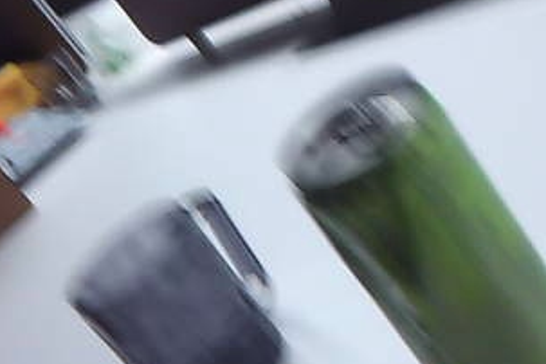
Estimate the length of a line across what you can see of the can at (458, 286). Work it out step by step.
Actual size: about 5.4 cm
Edges: (397, 327), (529, 239)
Size in the image = sqrt((529 - 397)^2 + (327 - 239)^2) = 159 px
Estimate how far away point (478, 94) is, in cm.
54.7
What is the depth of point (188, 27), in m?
1.14
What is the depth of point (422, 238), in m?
0.26
